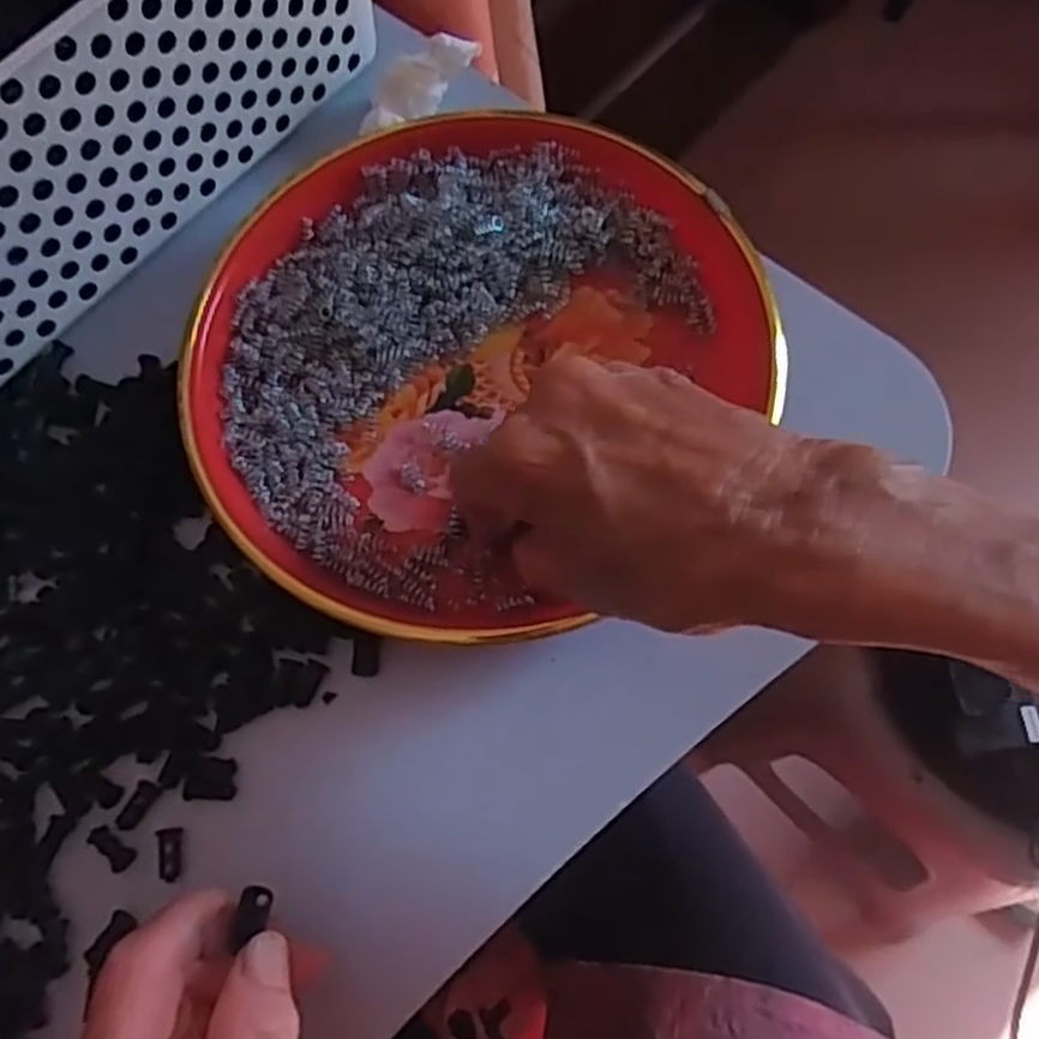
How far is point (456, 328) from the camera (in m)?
0.318
